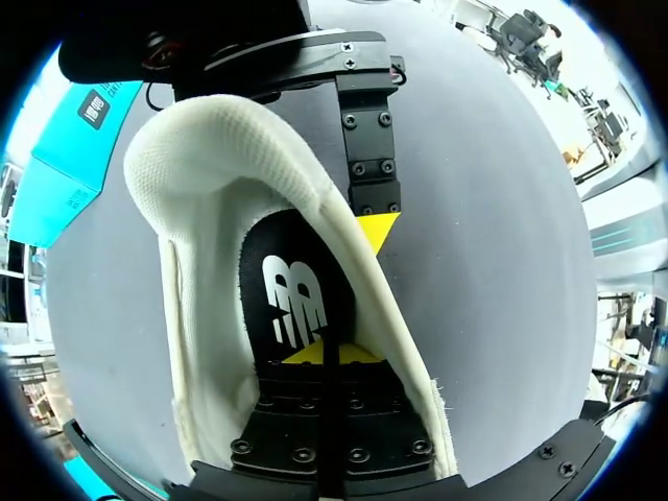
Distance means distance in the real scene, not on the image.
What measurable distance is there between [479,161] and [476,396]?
0.208 m

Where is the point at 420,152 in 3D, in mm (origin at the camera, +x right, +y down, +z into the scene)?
(71, -84, 156)

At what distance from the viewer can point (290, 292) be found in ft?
0.360

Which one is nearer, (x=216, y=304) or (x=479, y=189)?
(x=216, y=304)

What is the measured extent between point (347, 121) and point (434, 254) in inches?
4.31

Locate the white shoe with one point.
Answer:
(210,209)

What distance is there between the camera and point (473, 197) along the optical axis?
152 mm

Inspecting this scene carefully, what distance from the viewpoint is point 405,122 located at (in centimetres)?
16.1

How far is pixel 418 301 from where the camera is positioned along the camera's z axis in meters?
0.139

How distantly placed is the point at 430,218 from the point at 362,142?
94 mm

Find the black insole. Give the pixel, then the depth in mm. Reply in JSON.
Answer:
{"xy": [288, 283], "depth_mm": 109}

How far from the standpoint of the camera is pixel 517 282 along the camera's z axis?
142 mm

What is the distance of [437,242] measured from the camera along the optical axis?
0.145 meters

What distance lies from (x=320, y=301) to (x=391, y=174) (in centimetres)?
6.8

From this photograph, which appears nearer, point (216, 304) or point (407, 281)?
point (216, 304)

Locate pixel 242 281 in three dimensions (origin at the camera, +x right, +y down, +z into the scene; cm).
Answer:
(-4.6, 1.3, 10.7)

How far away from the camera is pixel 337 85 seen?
2.39 inches

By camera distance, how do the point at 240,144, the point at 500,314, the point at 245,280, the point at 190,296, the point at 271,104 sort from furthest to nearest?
the point at 271,104 → the point at 500,314 → the point at 245,280 → the point at 190,296 → the point at 240,144

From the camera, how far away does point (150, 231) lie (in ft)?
0.473
